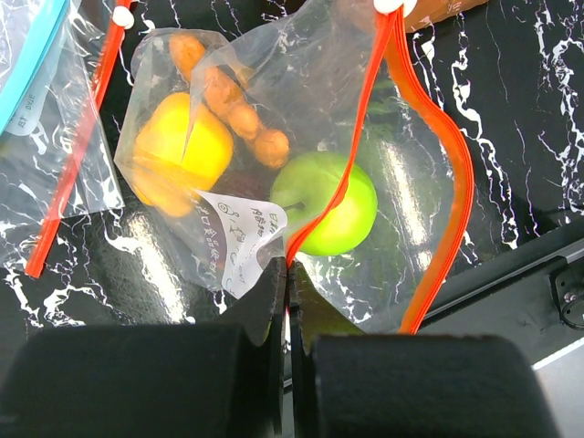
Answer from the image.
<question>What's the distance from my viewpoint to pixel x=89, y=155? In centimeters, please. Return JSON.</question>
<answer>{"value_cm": 31.6}</answer>
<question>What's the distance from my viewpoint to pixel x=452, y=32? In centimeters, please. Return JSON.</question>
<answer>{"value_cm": 38.1}</answer>
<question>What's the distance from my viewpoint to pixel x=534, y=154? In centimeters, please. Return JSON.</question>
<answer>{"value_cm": 42.5}</answer>
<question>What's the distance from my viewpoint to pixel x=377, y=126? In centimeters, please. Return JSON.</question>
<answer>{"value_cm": 37.5}</answer>
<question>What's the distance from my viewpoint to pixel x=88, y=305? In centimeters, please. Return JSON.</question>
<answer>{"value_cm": 33.3}</answer>
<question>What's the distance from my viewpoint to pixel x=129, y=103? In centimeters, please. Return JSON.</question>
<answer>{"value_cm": 30.6}</answer>
